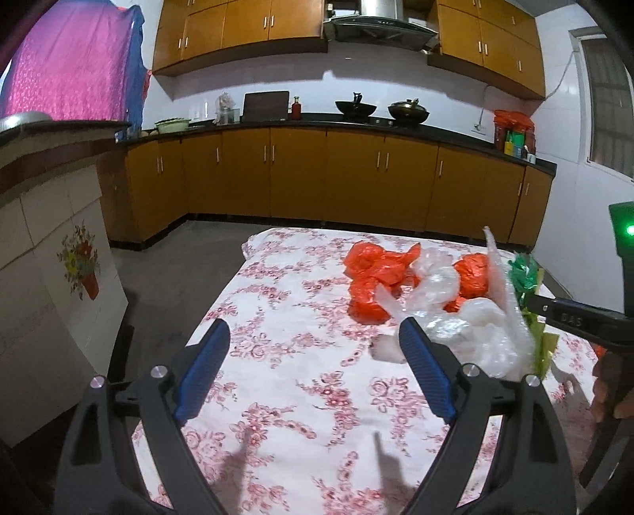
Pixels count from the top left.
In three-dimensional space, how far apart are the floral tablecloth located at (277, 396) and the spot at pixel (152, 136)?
Somewhere around 1.75 meters.
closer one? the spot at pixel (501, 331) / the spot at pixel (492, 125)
Should be the spot at pixel (501, 331).
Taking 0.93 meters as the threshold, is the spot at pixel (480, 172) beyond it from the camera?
yes
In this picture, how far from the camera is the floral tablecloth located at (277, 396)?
0.17 meters, roughly.
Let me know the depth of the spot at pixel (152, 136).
About 1.21 meters.
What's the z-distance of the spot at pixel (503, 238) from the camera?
Close to 1.54 meters.
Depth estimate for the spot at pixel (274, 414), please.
Maybe 0.16 meters.
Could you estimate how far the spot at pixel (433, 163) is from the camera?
It's 1.39 meters away.
